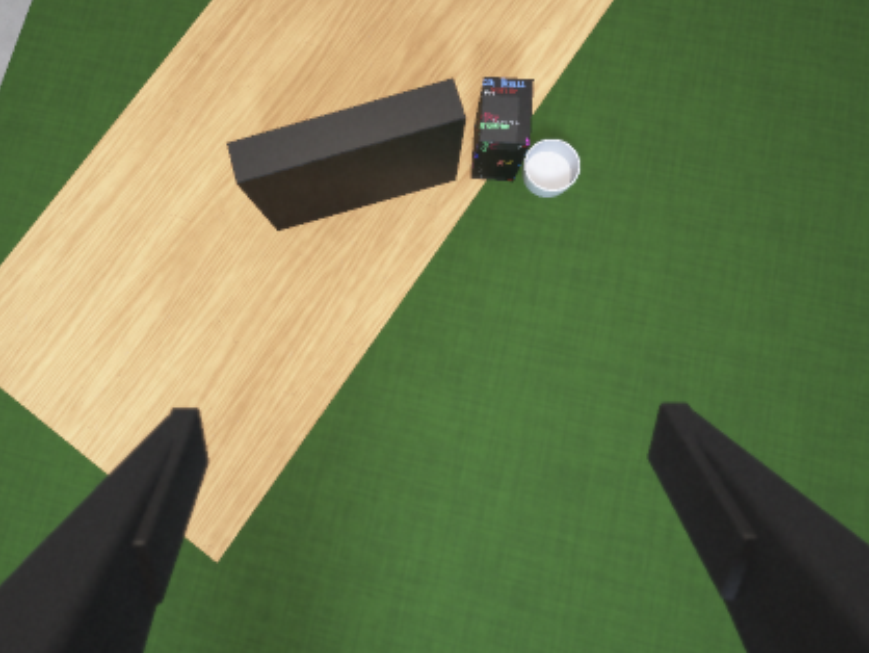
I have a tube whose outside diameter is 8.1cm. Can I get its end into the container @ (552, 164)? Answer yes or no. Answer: no
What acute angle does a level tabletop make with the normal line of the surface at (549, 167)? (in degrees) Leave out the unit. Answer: 90
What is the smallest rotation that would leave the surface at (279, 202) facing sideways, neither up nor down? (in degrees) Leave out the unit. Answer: 0
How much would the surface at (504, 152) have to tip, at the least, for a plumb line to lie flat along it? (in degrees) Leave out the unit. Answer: 1
